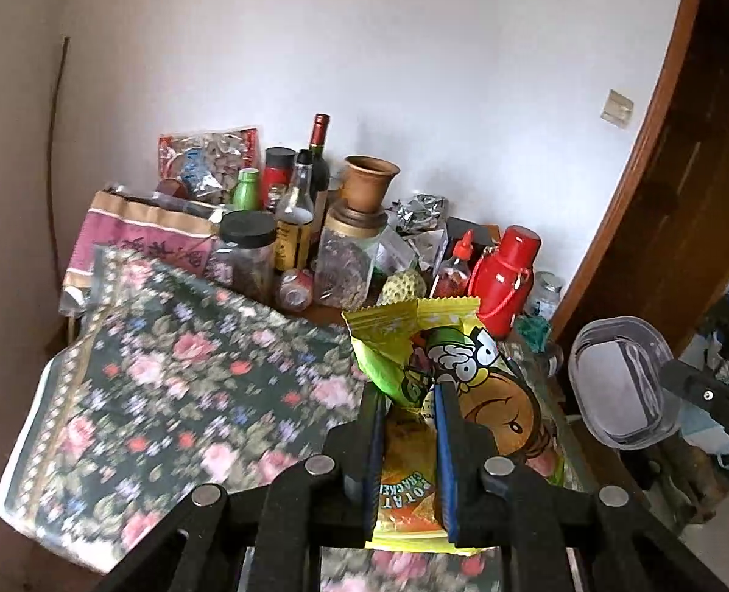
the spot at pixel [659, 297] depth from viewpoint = 53.5 in
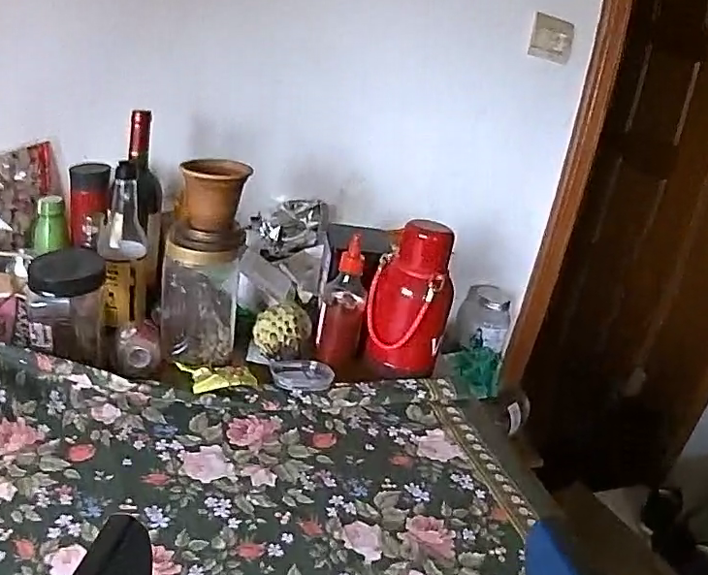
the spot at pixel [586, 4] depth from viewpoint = 38.6 in
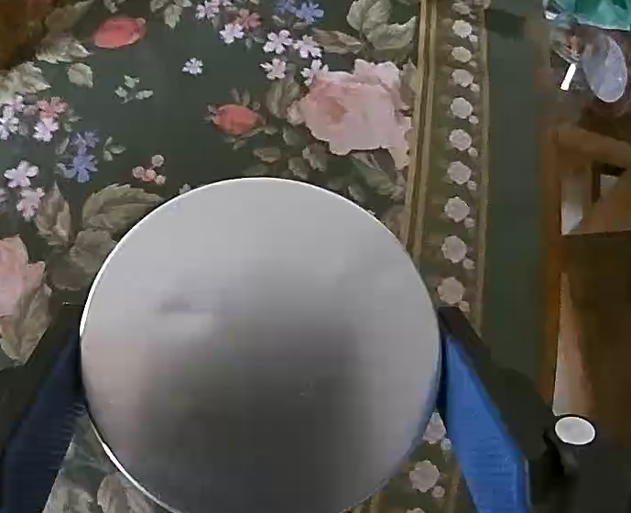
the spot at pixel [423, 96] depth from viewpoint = 10.1 in
